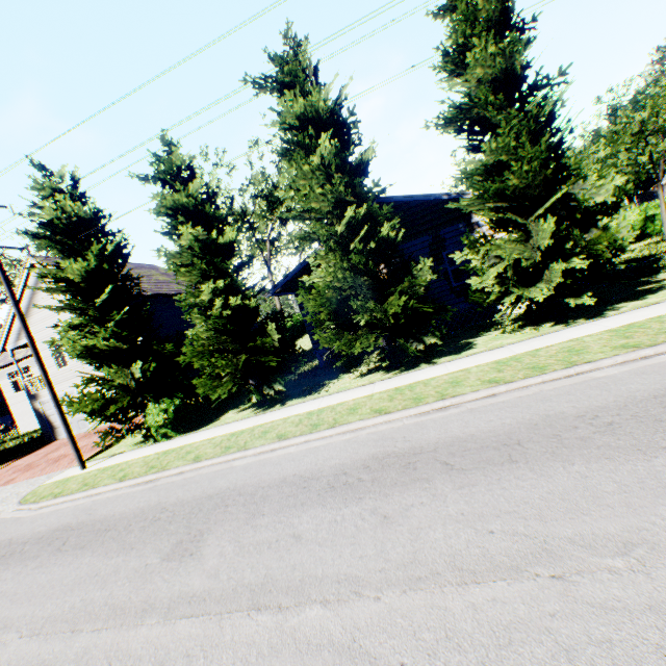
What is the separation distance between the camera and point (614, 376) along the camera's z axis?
602 centimetres

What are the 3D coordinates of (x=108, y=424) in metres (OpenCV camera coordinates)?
(-14.31, 5.81, 21.25)

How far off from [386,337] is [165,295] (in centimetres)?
1679

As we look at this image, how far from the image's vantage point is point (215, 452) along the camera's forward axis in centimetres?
929

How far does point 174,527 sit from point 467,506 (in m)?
5.17

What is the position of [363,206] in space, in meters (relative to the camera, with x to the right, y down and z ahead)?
(0.94, -3.87, 10.20)

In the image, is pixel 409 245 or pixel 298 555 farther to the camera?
pixel 409 245

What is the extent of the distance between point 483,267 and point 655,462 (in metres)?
8.01

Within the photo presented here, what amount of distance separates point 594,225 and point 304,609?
12.2 m

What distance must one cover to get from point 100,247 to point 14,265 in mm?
35852

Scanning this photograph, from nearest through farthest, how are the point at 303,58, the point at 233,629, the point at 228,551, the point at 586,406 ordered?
the point at 233,629, the point at 228,551, the point at 586,406, the point at 303,58

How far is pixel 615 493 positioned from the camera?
11.5 feet

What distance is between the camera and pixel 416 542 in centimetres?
377

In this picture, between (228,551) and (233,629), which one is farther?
(228,551)

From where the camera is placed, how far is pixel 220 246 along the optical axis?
12.5m

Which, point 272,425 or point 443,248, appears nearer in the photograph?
point 272,425

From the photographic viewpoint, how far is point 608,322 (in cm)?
876

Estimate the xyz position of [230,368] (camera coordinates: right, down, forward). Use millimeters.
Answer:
(-3588, 1257, 11656)

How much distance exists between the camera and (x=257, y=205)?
120 ft

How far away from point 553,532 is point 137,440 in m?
16.8

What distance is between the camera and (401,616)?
9.81 feet

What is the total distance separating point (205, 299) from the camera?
493 inches

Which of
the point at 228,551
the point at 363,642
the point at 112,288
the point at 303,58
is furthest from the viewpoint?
the point at 112,288
